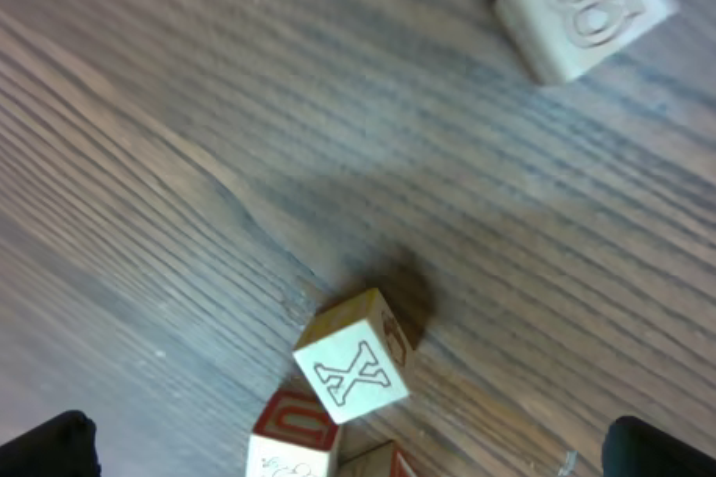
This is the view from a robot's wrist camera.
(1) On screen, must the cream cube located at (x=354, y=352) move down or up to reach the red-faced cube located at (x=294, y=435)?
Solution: down
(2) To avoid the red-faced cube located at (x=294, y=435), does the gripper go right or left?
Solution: right
